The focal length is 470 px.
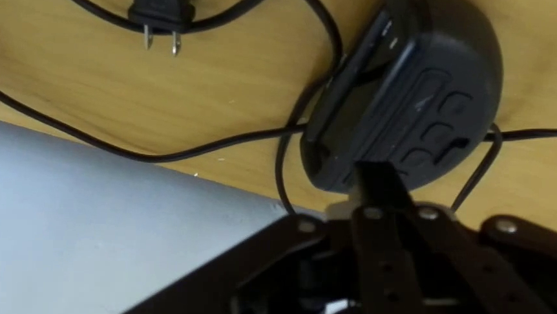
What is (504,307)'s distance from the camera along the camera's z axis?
0.085 m

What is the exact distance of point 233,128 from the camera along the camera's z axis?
0.852 feet

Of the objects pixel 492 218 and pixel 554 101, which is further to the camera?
pixel 554 101

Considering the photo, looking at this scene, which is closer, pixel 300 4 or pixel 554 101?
pixel 300 4

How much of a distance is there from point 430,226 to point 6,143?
27.1 centimetres

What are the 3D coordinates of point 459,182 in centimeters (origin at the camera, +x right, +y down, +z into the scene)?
(10.5, 1.5, 27.6)

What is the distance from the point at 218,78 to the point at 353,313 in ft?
0.539

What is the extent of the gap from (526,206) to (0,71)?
0.307m

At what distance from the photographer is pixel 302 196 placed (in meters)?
0.299

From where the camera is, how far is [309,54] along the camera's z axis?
0.220m

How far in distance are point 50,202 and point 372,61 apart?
21.2cm

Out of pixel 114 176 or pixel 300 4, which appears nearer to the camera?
pixel 300 4

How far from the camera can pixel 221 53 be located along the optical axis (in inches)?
8.82

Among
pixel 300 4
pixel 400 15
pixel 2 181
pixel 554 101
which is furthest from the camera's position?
pixel 2 181

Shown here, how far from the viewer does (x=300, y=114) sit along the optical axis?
0.244 metres

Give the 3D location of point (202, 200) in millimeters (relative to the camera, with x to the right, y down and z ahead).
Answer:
(-50, 29, 317)

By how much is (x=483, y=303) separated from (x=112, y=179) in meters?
0.261

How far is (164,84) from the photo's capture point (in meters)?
0.242

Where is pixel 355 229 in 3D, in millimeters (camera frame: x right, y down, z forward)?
(19, 18, 120)

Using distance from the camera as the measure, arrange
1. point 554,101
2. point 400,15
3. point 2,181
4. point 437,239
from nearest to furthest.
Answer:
point 437,239 < point 400,15 < point 554,101 < point 2,181

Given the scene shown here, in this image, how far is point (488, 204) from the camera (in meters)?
0.291

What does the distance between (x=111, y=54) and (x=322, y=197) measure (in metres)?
0.150
